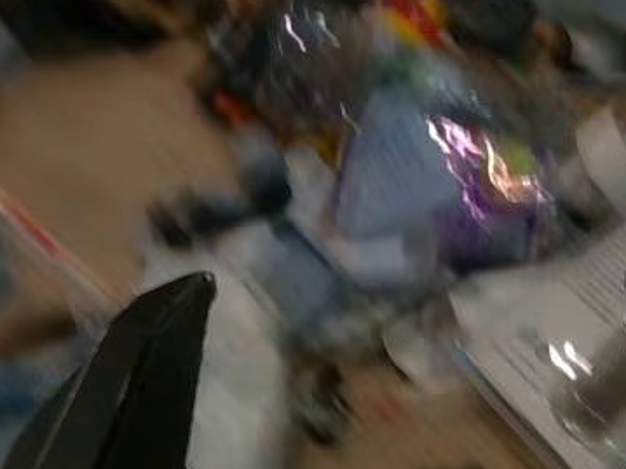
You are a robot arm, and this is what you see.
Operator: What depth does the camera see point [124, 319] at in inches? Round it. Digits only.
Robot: 4
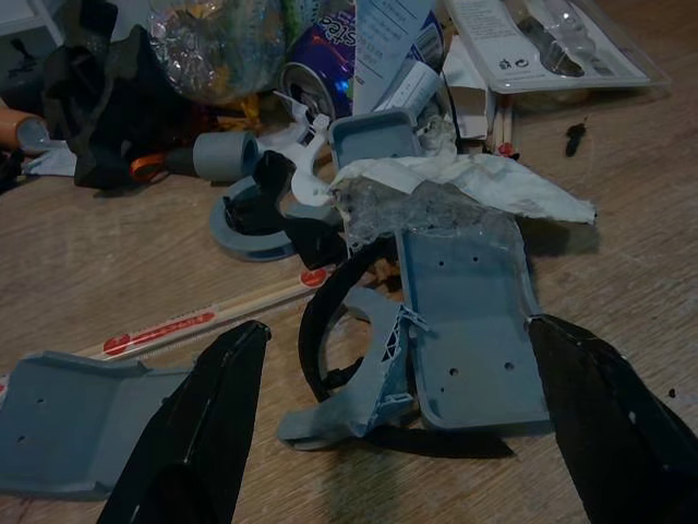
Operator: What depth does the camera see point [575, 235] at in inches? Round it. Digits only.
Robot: 8
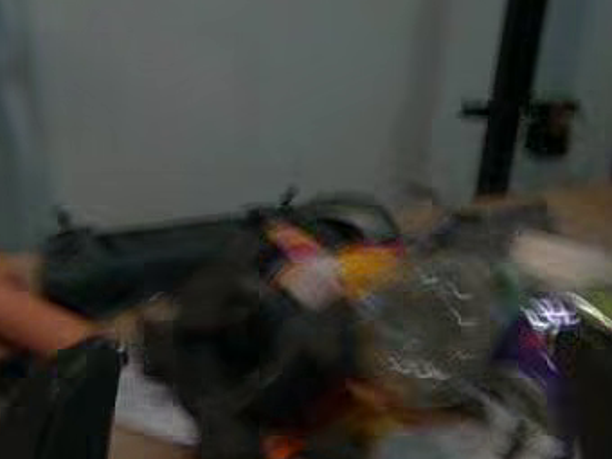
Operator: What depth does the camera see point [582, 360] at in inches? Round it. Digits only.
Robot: 4
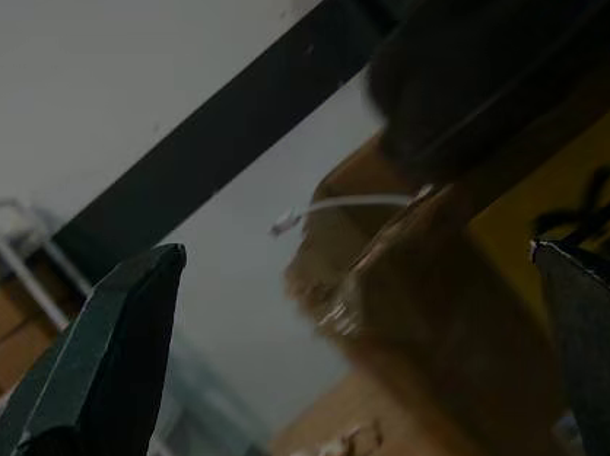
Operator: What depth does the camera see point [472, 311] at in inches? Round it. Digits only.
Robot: 7
